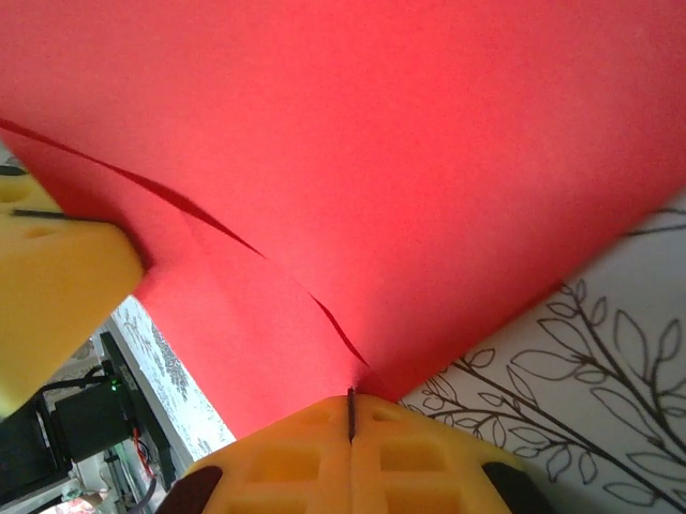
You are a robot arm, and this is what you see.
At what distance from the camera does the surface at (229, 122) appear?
About 3 inches.

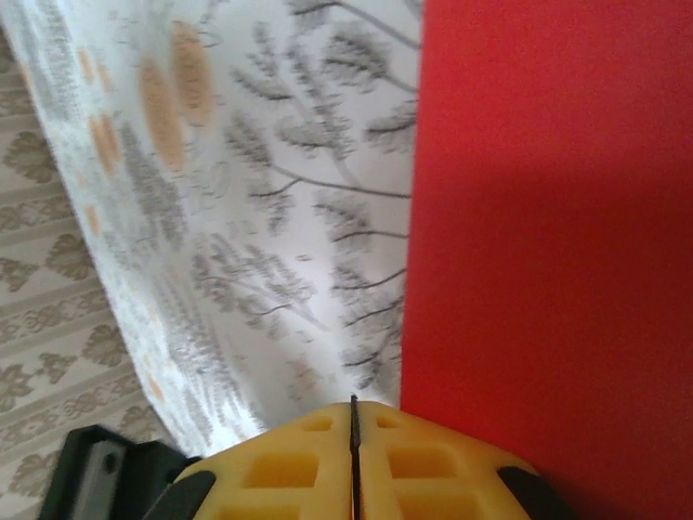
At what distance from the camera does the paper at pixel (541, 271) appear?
About 2 inches.

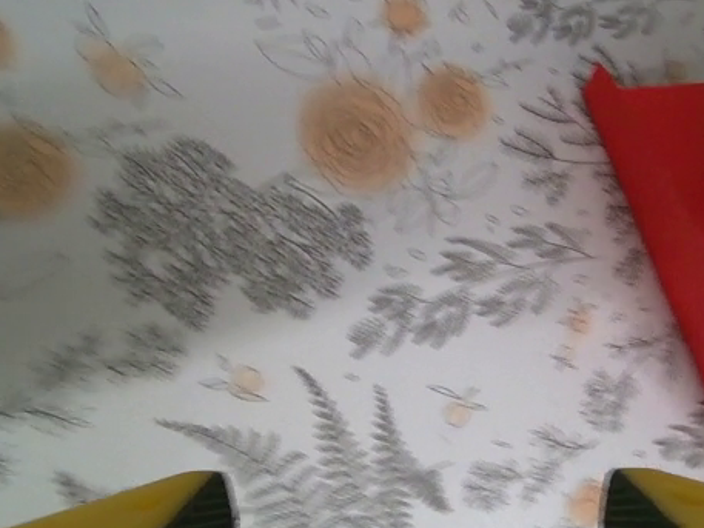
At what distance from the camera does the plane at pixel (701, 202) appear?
About 10 inches.

